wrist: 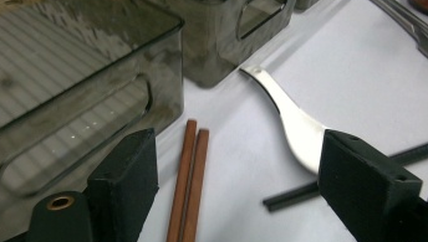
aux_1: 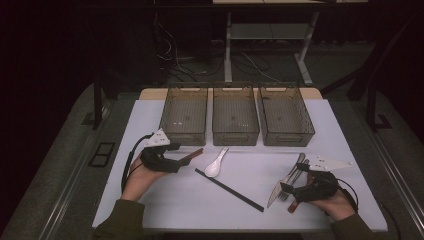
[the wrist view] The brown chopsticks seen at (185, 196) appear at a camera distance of one hundred seventy millimetres.
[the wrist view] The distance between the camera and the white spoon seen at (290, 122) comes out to one hundred ninety-nine millimetres.
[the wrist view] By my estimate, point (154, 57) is one hundred fifty millimetres from the camera.
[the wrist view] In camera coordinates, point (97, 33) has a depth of two hundred thirty-two millimetres.
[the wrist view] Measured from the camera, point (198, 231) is one hundred fifty-seven millimetres away.
